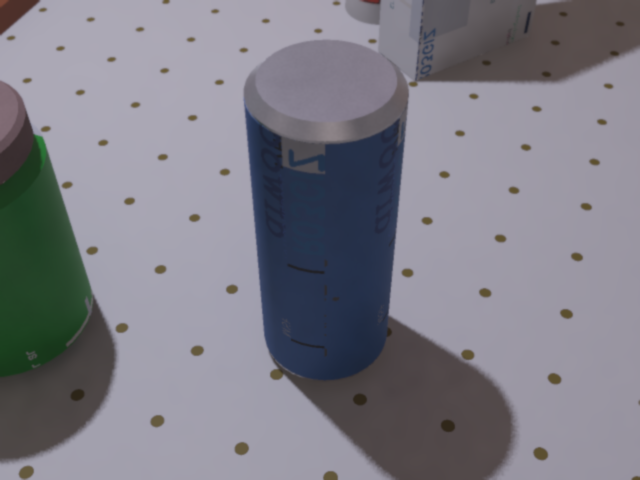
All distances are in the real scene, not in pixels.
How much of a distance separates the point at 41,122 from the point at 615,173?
0.317 metres

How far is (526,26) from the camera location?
510 mm

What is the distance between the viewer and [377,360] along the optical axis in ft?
1.127

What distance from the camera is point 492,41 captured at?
500 millimetres

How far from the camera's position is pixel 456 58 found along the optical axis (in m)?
0.492

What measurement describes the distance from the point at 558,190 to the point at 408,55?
126 millimetres

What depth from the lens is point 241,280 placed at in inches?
14.76

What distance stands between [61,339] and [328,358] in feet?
0.367

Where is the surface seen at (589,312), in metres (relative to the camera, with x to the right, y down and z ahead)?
(0.121, 0.032, 0.361)

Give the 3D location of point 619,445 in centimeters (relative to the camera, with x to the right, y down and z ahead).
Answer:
(11.7, 8.0, 31.5)

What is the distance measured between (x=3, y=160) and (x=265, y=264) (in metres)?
0.097

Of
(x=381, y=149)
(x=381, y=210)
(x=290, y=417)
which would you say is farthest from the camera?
(x=290, y=417)

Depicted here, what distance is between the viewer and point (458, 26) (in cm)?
47.5

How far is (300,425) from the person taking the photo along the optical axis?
32.2cm

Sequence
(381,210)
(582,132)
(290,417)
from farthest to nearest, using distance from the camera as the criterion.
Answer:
1. (582,132)
2. (290,417)
3. (381,210)

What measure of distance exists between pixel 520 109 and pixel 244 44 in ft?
0.581

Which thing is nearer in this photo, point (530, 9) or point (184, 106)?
point (184, 106)

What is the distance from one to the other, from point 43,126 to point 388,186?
264 mm

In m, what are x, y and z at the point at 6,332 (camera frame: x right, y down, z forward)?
(-0.122, 0.036, 0.313)

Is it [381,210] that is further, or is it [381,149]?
[381,210]

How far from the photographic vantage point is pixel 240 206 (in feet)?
1.343

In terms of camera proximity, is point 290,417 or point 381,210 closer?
point 381,210

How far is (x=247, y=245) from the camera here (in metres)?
0.390
